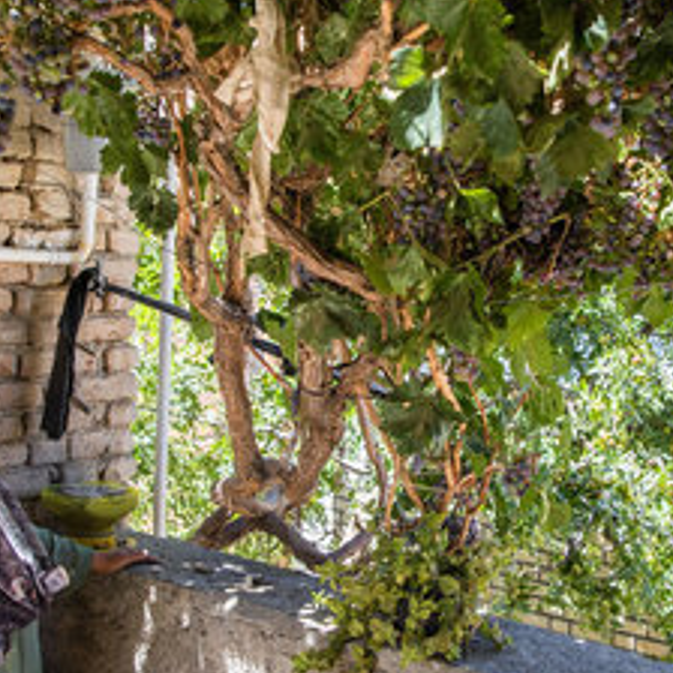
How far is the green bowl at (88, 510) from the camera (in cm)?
301.8
